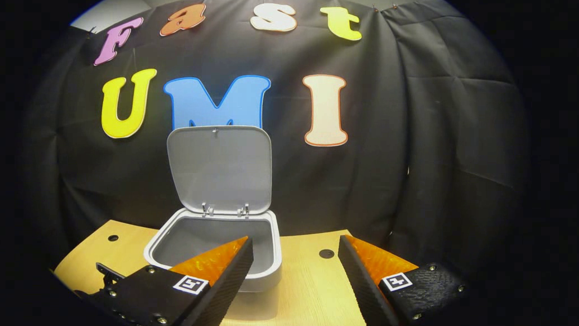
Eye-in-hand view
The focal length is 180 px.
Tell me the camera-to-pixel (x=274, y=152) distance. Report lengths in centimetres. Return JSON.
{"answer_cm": 58.2}

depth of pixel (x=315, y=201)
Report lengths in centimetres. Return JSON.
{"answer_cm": 64.9}

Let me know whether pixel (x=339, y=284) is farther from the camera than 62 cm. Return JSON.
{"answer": false}

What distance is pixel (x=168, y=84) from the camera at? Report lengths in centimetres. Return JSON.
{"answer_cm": 44.3}

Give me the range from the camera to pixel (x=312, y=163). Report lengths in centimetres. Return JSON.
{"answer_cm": 61.8}

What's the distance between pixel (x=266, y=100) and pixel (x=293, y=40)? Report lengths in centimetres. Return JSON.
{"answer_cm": 30.1}

